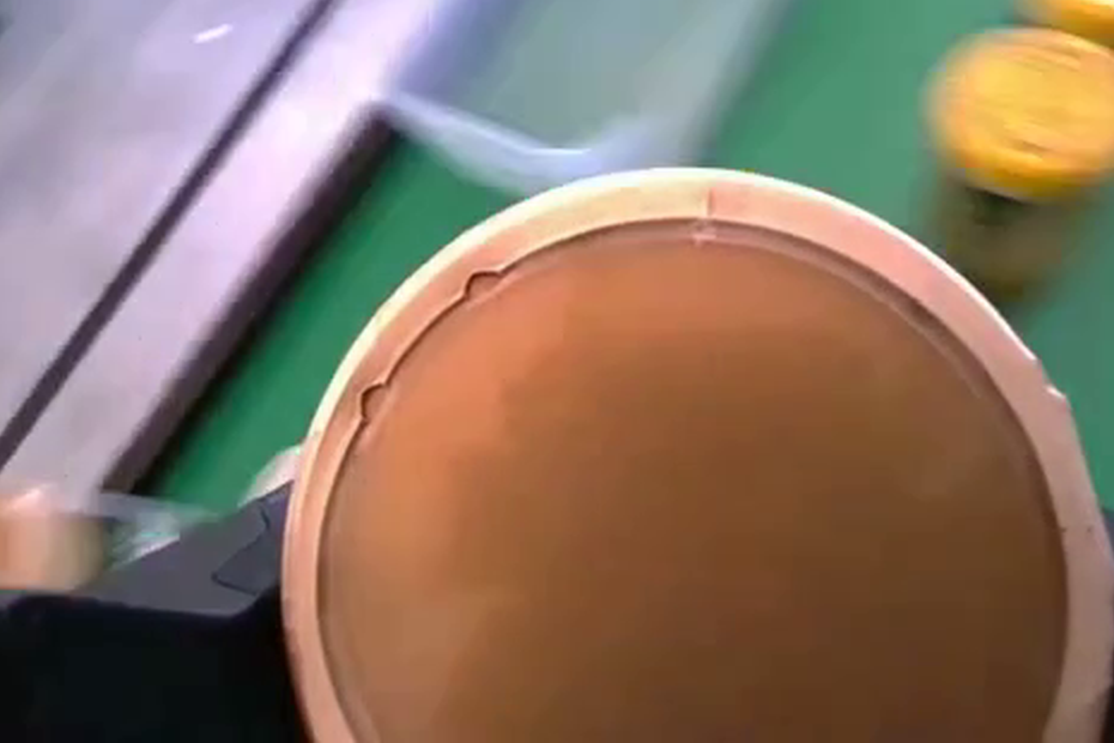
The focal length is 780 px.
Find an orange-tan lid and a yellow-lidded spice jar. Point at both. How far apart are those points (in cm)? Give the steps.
Orange-tan lid: at (693, 502), depth ≈ 5.7 cm
Yellow-lidded spice jar: at (1045, 111), depth ≈ 21.6 cm
Gap across the image ≈ 14.4 cm
Depth gap = 21.6 - 5.7 = 15.9 cm
Total distance = sqrt(gap across the image^2 + depth gap^2) = sqrt(14.4^2 + 15.9^2) = 21.5 cm
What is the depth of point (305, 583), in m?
0.063
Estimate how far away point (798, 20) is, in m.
0.386
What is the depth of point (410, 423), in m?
0.058
